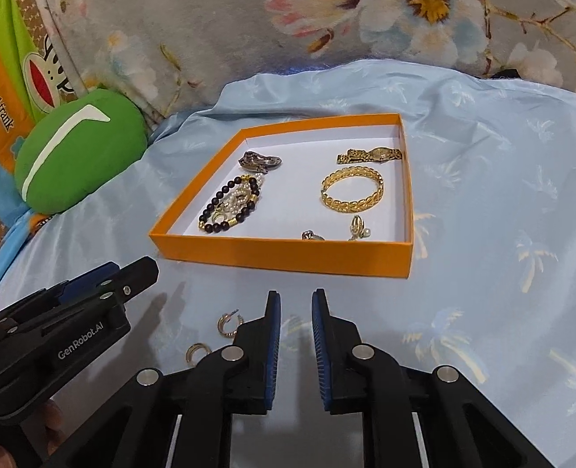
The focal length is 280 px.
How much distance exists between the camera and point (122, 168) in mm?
482

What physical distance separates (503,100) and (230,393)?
1.401ft

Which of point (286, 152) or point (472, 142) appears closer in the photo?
point (472, 142)

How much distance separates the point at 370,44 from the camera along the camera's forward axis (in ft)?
1.18

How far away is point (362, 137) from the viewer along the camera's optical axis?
305 millimetres

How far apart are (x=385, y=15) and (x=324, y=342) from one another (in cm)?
45.5

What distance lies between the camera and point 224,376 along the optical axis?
0.07 m

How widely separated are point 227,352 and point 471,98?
386 millimetres

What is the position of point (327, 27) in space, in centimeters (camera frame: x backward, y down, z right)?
(-35.0, -33.1, 6.1)

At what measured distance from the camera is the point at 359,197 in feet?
0.76

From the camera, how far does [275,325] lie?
0.10 metres

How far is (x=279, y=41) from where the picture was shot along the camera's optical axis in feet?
1.27

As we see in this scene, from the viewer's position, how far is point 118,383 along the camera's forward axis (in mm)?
146

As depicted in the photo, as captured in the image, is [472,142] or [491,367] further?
[472,142]

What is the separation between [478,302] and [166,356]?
0.653 feet

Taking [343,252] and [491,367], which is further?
[343,252]

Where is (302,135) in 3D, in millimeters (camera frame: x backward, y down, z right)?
(-329, -122, 18)
